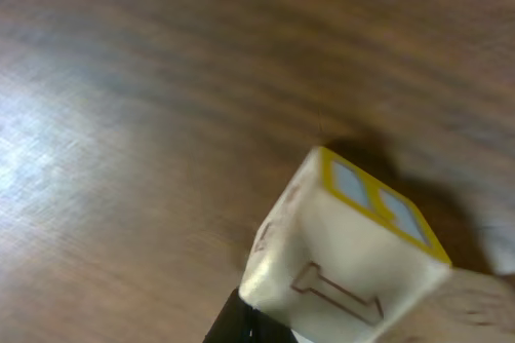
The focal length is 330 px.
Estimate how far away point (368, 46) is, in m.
0.076
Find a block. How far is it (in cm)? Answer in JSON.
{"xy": [349, 261], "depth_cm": 6.6}
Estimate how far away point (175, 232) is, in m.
0.104
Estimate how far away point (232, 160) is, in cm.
9.2
